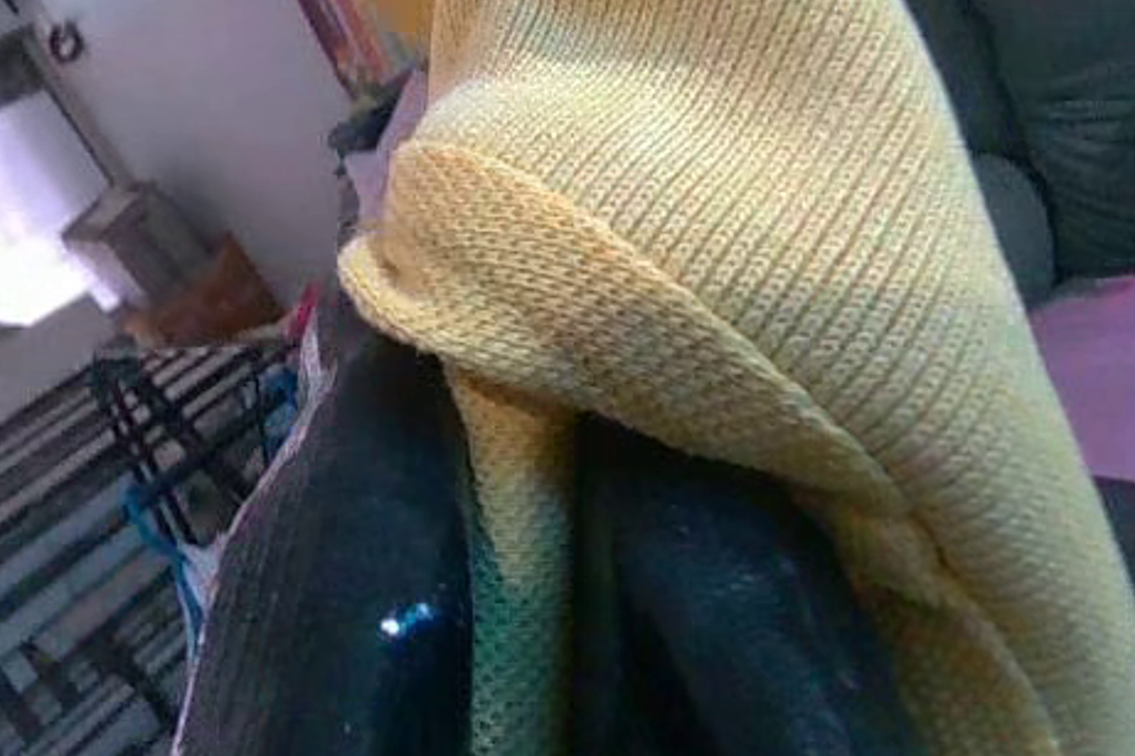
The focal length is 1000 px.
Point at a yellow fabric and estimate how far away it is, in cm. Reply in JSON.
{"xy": [680, 213], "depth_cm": 6.3}
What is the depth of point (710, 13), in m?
0.08
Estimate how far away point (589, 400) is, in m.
0.06
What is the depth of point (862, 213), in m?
0.06
